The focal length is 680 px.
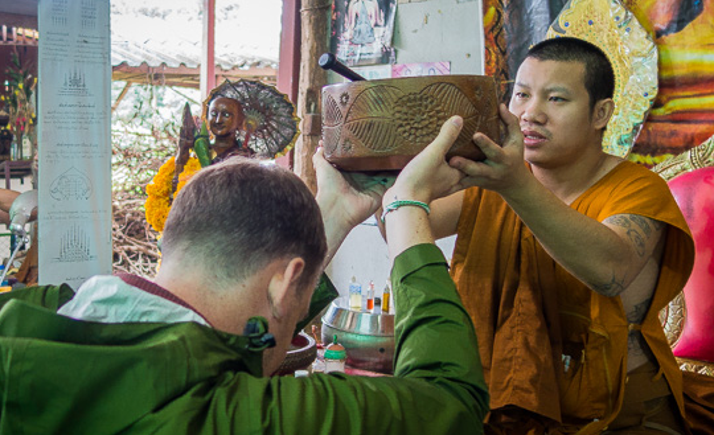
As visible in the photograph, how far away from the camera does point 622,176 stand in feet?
6.12

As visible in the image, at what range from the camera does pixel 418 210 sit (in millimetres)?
1183

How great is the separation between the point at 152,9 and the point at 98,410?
6.82m

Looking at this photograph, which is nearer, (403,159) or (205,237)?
(205,237)

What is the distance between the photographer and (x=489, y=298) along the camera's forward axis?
1.83m

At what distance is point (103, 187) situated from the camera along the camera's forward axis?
260cm

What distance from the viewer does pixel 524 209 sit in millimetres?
1524

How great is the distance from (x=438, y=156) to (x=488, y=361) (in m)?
0.77

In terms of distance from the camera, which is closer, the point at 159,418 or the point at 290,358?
the point at 159,418

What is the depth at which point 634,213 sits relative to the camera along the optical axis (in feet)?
5.61

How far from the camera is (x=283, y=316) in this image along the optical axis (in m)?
1.07

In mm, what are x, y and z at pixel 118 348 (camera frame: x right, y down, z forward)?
(-283, 155, 817)

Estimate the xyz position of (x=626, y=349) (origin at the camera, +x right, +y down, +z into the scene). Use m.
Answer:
(0.68, 0.33, 1.70)

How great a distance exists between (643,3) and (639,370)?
1795 millimetres

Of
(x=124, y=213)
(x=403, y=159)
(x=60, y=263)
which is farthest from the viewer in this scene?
(x=124, y=213)

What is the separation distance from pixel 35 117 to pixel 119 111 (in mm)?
4891

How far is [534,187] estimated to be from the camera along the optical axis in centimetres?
150

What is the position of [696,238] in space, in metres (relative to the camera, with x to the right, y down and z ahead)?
(1.26, 0.08, 2.52)

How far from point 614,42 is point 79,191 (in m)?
2.28

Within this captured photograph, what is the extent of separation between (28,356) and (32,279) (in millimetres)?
2088

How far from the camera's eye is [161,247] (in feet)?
3.50

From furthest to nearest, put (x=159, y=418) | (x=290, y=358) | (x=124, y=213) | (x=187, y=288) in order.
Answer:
(x=124, y=213)
(x=290, y=358)
(x=187, y=288)
(x=159, y=418)

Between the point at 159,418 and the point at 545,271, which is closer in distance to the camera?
the point at 159,418
